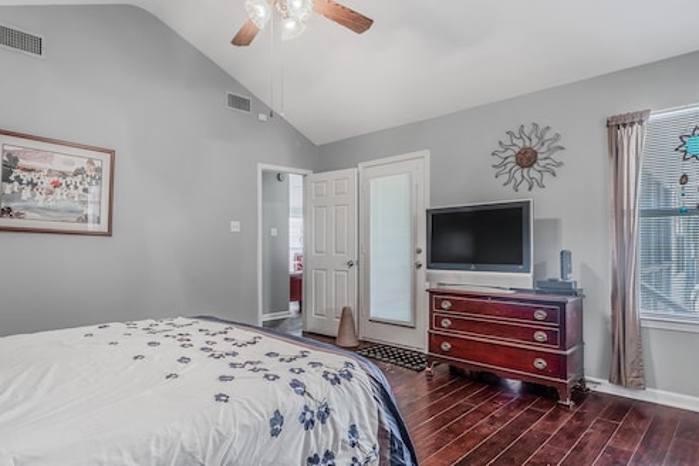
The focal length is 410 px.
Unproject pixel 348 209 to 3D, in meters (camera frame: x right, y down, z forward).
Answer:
(-0.03, -0.27, 4.93)

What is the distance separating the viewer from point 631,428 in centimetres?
268

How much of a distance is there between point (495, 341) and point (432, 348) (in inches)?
22.7

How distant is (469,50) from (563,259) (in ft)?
6.00

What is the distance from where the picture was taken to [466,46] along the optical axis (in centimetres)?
350

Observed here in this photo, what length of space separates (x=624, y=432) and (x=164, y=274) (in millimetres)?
3711

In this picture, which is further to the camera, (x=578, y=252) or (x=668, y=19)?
(x=578, y=252)

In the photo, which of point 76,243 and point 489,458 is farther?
point 76,243

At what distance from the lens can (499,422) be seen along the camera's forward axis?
8.79 feet

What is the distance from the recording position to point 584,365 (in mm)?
3443

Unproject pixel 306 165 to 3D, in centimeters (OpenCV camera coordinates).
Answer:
(-58, -85, 525)

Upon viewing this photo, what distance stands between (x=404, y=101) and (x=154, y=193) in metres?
2.62

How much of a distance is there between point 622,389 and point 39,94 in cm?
502

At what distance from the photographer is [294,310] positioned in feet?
21.9

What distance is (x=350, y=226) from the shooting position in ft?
16.1

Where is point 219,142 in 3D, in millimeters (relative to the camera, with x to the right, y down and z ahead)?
(-1387, -943, 4254)

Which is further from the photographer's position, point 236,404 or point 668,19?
point 668,19

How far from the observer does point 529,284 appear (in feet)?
11.6

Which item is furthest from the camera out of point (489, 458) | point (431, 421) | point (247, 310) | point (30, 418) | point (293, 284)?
point (293, 284)

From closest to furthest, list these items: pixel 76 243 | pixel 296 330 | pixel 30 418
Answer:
pixel 30 418, pixel 76 243, pixel 296 330

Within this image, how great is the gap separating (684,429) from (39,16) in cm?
533

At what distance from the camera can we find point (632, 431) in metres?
2.64

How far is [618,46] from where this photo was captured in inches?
127
